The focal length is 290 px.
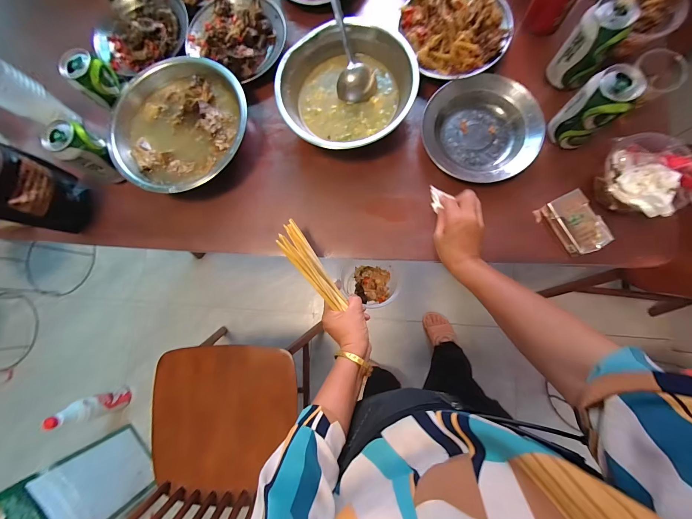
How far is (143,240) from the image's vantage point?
0.535 m

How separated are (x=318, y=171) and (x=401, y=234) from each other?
0.188m

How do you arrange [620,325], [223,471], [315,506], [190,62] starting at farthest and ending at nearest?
[620,325] > [223,471] > [190,62] > [315,506]

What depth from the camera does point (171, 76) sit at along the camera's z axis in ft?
1.714

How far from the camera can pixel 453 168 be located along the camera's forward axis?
1.608ft

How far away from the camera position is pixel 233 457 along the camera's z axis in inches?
31.49

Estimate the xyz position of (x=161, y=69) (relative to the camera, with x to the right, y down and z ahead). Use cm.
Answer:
(-32.0, -33.0, 51.0)

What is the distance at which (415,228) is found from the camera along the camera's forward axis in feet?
1.641

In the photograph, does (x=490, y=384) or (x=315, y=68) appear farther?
(x=490, y=384)

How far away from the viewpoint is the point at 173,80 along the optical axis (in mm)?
527

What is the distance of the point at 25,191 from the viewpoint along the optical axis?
456 mm

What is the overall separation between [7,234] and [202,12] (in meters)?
0.581

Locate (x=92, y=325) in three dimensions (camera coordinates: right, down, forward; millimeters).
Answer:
(-1118, 289, 1299)

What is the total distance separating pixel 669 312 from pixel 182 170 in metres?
1.638

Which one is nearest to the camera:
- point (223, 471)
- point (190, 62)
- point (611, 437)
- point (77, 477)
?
point (611, 437)

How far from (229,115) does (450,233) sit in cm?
43.2

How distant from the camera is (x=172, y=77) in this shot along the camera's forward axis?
52.3cm

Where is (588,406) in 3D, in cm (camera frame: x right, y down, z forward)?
(20.6, 12.5, 25.0)

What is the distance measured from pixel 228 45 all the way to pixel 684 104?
5.111 ft

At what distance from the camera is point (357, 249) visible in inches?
20.30

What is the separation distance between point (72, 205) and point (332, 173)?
0.463m

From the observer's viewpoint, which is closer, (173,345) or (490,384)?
(490,384)

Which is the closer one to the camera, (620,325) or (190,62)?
(190,62)
